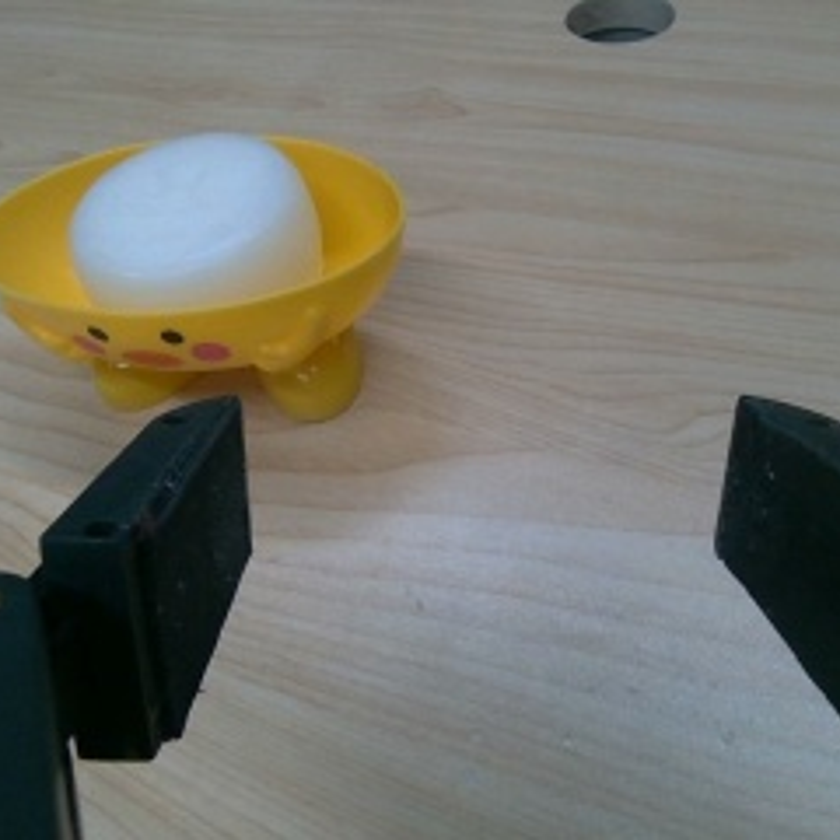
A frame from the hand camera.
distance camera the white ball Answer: 191 millimeters
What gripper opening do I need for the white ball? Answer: 61 millimeters
